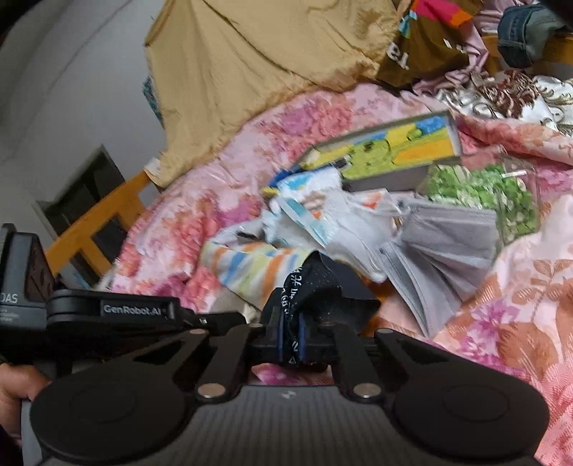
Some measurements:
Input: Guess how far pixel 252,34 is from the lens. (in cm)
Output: 86.8 centimeters
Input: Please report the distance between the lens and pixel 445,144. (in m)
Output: 0.386 meters
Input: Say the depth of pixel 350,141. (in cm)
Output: 58.6 centimeters
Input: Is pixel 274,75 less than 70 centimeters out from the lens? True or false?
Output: False
